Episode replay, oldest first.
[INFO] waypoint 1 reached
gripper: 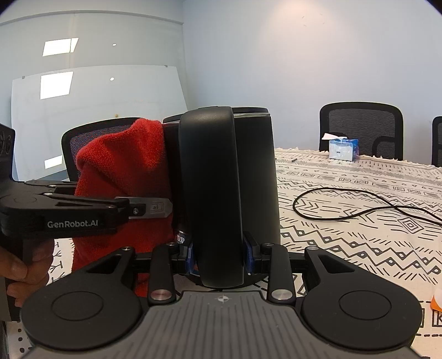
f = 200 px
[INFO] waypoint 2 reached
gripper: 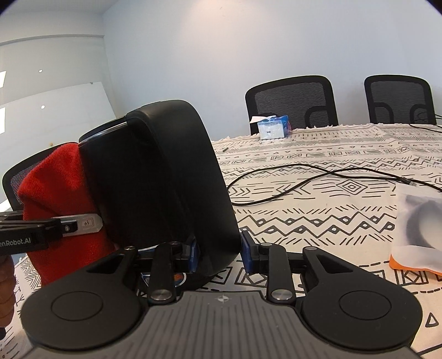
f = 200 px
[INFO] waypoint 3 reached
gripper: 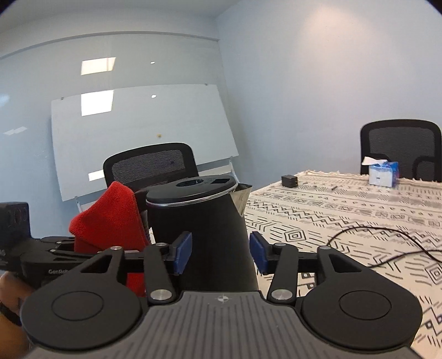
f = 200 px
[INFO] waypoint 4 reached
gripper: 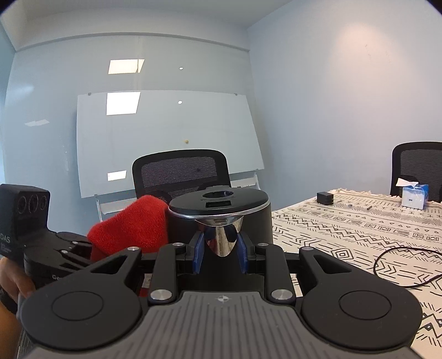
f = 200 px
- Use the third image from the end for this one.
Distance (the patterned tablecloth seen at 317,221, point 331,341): 0.21m
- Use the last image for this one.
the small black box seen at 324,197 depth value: 0.68m
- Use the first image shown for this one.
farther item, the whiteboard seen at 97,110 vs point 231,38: point 231,38
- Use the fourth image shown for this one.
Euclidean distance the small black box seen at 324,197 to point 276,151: 1.42m
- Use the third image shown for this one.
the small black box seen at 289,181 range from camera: 0.74m
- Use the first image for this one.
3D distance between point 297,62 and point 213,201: 1.70m
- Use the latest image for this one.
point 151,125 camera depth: 1.57m
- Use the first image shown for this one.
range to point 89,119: 1.30m
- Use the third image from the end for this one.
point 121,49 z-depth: 1.64m
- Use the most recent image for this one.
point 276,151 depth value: 2.03m
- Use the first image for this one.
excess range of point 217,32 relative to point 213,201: 1.57m
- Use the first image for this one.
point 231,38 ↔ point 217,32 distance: 0.23m
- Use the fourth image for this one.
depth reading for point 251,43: 2.10m
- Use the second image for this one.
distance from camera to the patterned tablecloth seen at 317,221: 0.23m
